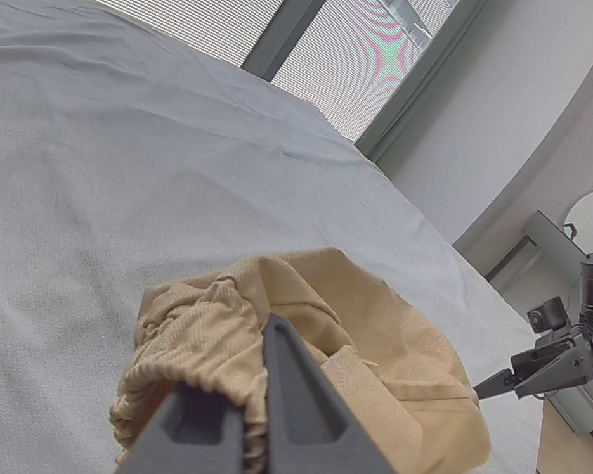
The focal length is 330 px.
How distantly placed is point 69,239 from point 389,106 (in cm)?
203.2

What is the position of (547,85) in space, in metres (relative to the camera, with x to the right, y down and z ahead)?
(1.507, -0.770, 1.556)

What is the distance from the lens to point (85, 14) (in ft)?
1.886

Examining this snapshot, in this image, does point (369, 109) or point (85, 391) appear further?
point (369, 109)

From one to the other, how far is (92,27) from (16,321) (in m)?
0.706

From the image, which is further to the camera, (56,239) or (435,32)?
(435,32)

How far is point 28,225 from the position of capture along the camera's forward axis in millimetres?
208

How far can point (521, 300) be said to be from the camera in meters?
2.296

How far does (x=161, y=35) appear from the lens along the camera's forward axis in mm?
860

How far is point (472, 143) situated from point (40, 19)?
83.65 inches

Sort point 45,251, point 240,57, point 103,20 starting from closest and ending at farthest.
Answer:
point 45,251 → point 103,20 → point 240,57

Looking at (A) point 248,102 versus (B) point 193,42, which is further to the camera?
(B) point 193,42

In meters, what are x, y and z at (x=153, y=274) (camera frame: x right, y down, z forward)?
(-0.121, 0.036, 0.270)

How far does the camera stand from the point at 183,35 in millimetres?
1087

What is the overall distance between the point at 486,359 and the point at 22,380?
0.690m

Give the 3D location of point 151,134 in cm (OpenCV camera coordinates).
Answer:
(-20.5, -13.8, 41.7)

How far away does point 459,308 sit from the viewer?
2.258 ft

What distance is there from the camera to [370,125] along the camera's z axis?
6.647 feet

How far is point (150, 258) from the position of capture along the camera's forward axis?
280 mm

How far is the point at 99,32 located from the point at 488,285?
135.7 centimetres

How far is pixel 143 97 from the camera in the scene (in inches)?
18.79

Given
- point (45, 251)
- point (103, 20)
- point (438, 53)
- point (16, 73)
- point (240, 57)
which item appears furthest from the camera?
point (438, 53)

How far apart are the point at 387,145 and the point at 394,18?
0.802m
